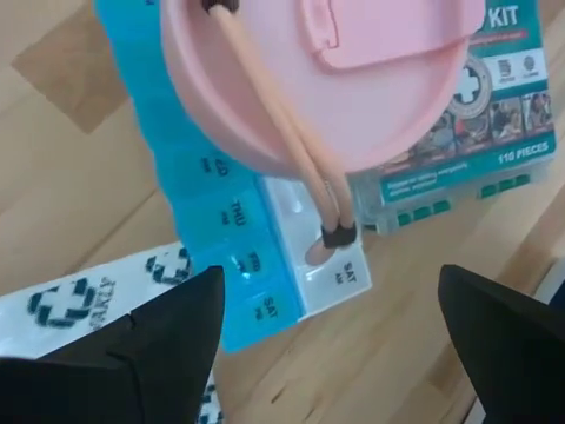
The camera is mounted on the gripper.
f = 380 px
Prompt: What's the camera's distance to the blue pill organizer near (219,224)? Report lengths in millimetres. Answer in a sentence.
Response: Looking through the camera, the blue pill organizer near (219,224) is about 188 millimetres away.

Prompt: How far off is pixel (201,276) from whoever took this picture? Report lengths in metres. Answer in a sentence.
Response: Looking through the camera, pixel (201,276) is about 0.097 metres away.

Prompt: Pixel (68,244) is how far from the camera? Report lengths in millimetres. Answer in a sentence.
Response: The distance from the camera to pixel (68,244) is 199 millimetres.

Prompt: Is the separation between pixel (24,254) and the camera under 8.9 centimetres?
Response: No

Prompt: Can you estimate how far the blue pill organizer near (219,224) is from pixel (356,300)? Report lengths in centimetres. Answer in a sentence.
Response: The segment joining pixel (356,300) and the blue pill organizer near (219,224) has a length of 11.3 centimetres.

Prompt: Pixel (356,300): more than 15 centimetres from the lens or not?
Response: Yes

